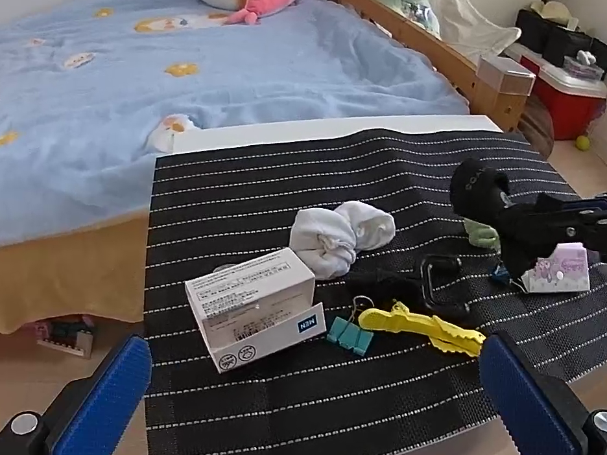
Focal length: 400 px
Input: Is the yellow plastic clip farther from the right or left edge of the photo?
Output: left
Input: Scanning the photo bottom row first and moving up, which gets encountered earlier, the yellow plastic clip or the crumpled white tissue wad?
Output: the yellow plastic clip
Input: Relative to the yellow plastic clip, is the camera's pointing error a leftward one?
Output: yes
